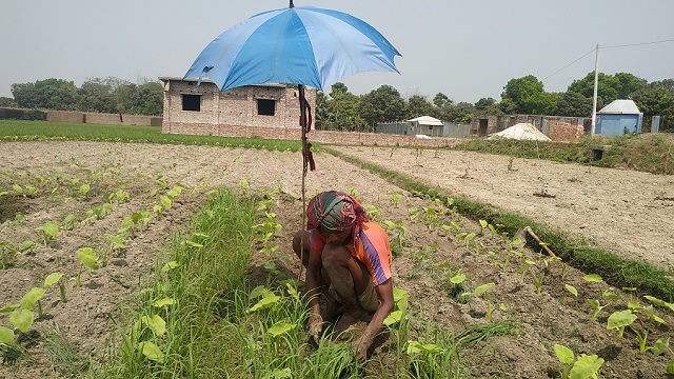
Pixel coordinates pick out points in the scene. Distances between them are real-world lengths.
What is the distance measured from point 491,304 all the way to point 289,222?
8.71ft

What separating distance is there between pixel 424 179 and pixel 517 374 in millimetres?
8222

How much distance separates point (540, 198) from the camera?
8.13 m

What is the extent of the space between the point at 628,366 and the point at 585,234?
3.41m

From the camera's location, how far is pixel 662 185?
10.9 meters

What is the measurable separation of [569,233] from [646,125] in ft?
134

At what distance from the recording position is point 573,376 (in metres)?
1.87

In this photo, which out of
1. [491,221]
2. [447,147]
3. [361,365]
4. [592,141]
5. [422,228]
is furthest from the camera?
[447,147]

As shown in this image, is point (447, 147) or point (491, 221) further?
point (447, 147)

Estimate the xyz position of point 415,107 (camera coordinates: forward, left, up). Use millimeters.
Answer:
(52250, -9590, 9976)

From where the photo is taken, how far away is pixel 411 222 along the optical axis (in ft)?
17.8

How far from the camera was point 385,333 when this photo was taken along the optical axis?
2629 mm

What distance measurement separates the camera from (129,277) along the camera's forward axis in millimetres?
3160

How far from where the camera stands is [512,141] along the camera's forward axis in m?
24.0

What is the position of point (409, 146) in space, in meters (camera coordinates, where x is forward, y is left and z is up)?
(29.39, -4.96, 2.93)

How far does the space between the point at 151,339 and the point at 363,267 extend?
3.97ft

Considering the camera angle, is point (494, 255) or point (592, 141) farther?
point (592, 141)

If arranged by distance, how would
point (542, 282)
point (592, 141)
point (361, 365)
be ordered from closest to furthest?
1. point (361, 365)
2. point (542, 282)
3. point (592, 141)

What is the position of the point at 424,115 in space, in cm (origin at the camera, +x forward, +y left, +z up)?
(5366, -1104, 932)

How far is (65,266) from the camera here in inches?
128

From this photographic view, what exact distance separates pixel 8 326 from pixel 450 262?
10.8ft

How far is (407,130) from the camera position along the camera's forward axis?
4081 cm

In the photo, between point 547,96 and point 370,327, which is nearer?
point 370,327
